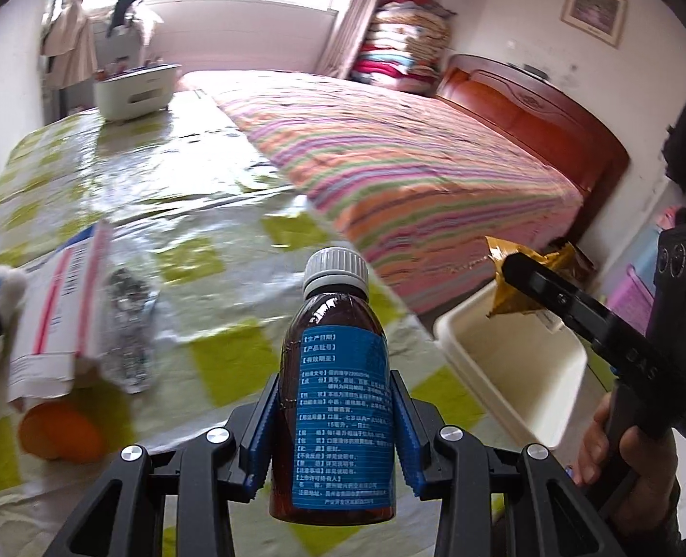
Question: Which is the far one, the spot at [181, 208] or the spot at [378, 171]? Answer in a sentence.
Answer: The spot at [378, 171], it's more distant.

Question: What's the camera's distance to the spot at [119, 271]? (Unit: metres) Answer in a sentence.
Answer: That's 0.174 metres.

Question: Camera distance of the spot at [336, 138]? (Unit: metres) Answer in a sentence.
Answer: That's 0.540 metres.

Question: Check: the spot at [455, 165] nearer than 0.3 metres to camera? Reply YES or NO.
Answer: NO.

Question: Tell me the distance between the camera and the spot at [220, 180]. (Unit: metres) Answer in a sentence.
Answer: It's 0.348 metres away.

